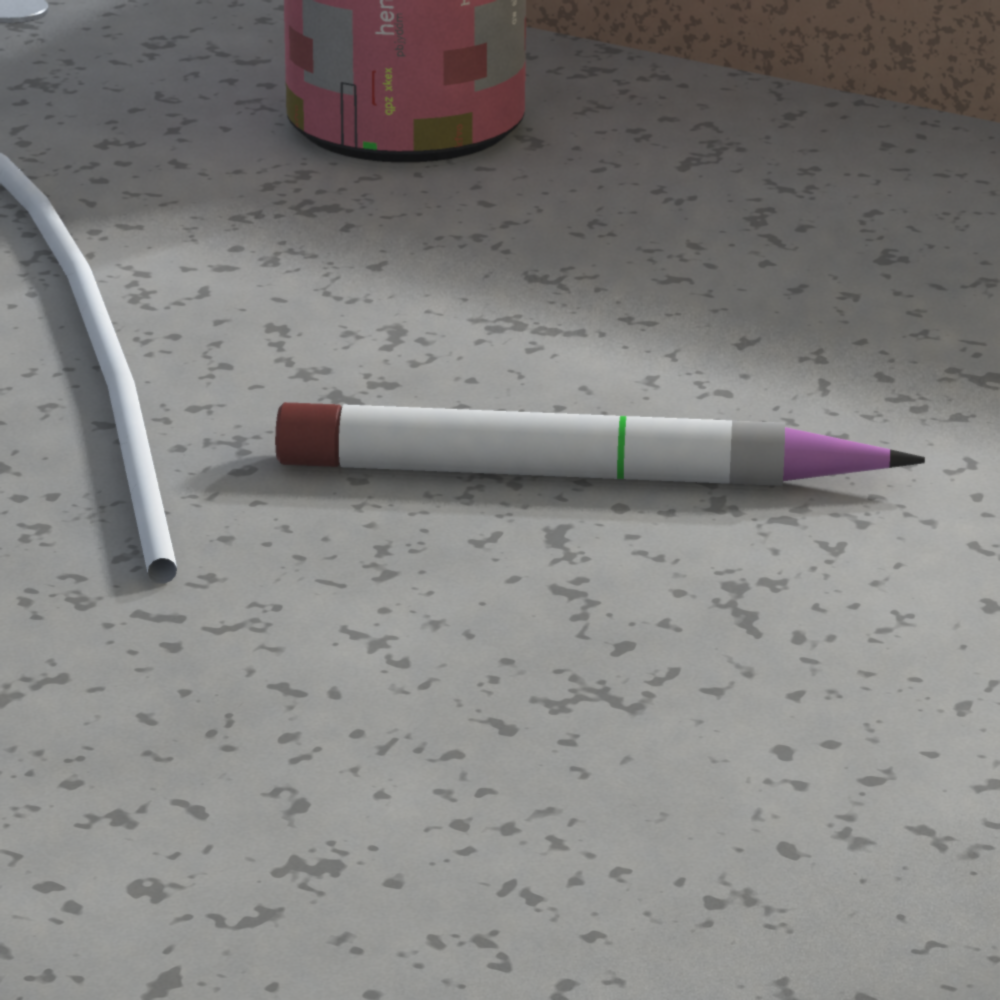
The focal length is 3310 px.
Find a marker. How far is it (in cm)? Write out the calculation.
Position in the image: (567, 445)
Edges: (275, 433), (924, 460)
Apparent size = √((924 - 275)² + (460 - 433)²) = 650 px
Physical size ≈ 14.1 cm
Distance = focal length × physical size / apparent size = 3310 × 14.1 / 650 = 71.8 cm
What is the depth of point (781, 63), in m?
0.955
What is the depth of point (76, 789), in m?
0.611
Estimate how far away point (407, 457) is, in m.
0.722
